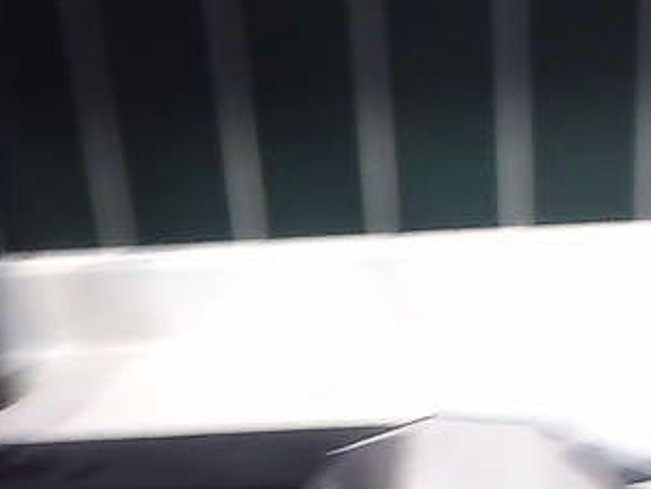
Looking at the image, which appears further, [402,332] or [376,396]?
[402,332]

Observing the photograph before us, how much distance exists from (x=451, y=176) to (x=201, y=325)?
17.1 cm

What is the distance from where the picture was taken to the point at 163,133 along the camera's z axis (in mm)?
562

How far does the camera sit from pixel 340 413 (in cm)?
48.5

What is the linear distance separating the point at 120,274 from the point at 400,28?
0.213 meters

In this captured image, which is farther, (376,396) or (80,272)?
(80,272)

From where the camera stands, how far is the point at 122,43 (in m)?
0.549

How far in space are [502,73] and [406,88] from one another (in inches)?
2.09

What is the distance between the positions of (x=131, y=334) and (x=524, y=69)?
27.5 centimetres

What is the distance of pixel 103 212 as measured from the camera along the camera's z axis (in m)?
0.582

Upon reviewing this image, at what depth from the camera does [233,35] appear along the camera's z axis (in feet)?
1.764

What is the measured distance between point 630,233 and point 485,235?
0.268ft

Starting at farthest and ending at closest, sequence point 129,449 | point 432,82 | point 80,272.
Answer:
point 80,272, point 432,82, point 129,449

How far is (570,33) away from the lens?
508 mm

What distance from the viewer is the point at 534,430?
0.257 meters

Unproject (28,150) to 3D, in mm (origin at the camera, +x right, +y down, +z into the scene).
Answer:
(-166, -53, 577)

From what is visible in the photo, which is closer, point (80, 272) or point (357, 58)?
point (357, 58)

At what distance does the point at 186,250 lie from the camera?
0.576 m

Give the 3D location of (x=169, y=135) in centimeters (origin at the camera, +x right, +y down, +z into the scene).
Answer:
(-8.7, -6.1, 56.1)

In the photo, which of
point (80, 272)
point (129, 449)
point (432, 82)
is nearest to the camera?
point (129, 449)

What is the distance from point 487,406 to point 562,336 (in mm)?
88

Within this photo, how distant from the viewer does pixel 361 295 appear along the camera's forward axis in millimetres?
560

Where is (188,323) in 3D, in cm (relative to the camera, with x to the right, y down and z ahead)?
(-7.9, 4.6, 58.2)
